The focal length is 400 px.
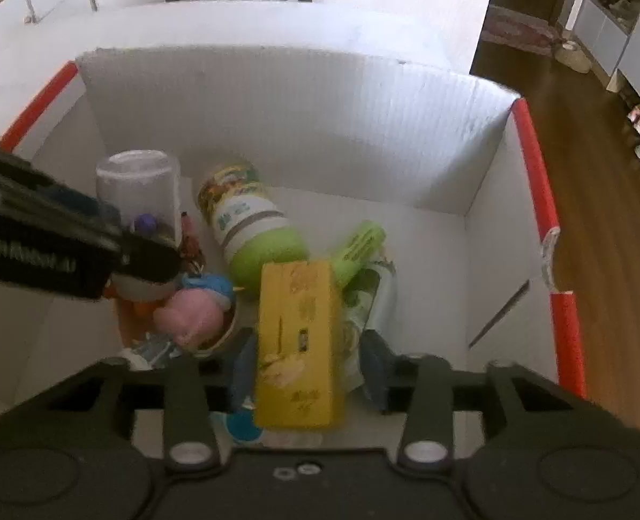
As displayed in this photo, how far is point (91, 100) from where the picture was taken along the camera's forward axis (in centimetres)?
22.2

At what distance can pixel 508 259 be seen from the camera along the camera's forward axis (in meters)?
0.176

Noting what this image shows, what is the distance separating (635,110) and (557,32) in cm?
88.6

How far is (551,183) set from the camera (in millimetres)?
1327

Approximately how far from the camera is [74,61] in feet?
0.643

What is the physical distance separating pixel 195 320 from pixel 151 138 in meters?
0.145

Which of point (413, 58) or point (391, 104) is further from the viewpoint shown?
point (413, 58)

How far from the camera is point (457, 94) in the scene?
193 mm

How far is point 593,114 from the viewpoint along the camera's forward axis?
162.5cm

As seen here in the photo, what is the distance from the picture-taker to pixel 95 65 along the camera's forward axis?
20.0 cm

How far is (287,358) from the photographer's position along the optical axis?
0.132m

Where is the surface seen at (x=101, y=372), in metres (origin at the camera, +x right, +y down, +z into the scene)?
(-0.051, 0.027, 0.081)

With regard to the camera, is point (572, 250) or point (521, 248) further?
point (572, 250)

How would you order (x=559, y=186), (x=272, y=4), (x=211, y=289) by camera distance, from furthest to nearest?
(x=559, y=186) > (x=272, y=4) > (x=211, y=289)

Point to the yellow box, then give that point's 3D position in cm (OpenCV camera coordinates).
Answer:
(297, 340), at (-0.8, 2.7, 13.4)

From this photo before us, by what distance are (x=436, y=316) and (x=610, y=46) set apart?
253.9cm

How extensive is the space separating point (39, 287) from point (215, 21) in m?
0.457

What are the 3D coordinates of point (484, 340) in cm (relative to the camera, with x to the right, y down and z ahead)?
(8.5, 4.2, 19.0)
